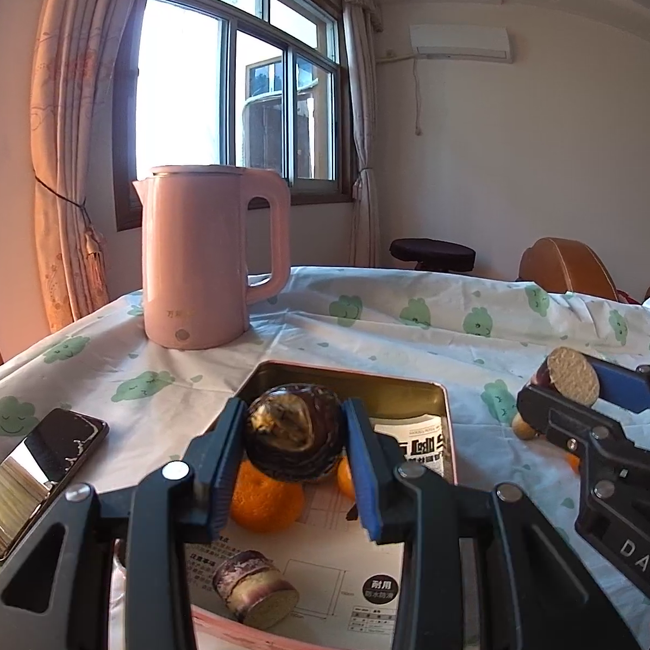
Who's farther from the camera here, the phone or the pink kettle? The pink kettle
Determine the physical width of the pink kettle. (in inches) 7.0 inches
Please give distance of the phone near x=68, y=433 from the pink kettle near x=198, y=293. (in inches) 8.3 inches
